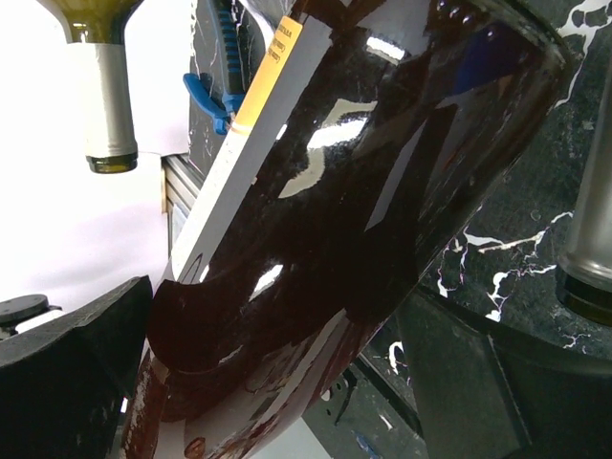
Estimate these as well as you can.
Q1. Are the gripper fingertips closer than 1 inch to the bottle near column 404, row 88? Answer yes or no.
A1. No.

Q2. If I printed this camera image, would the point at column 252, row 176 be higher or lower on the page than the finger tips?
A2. Higher.

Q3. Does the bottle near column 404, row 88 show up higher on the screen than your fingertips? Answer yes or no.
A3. Yes.

